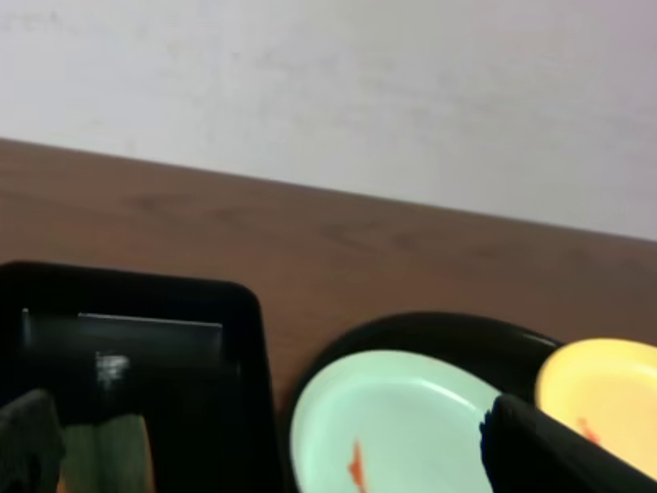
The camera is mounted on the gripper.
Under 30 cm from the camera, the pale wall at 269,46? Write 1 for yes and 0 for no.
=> 0
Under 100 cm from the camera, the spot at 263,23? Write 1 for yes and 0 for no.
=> 1
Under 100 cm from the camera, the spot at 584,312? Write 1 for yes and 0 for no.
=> 1
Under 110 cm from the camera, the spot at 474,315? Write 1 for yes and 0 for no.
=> 1
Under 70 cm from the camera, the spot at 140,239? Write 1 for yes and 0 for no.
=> 1
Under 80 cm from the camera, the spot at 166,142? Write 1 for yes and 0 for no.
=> 1
